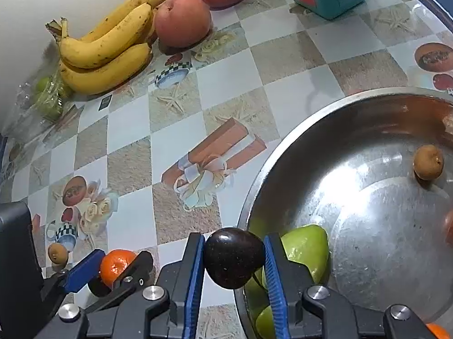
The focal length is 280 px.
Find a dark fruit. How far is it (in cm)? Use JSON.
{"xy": [233, 253], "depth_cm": 10.8}
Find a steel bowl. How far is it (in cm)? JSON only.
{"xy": [341, 174], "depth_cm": 19.9}
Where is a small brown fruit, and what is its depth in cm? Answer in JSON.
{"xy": [427, 160], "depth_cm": 15.7}
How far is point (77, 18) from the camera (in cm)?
37.2
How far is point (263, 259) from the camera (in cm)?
11.1
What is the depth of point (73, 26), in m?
0.383
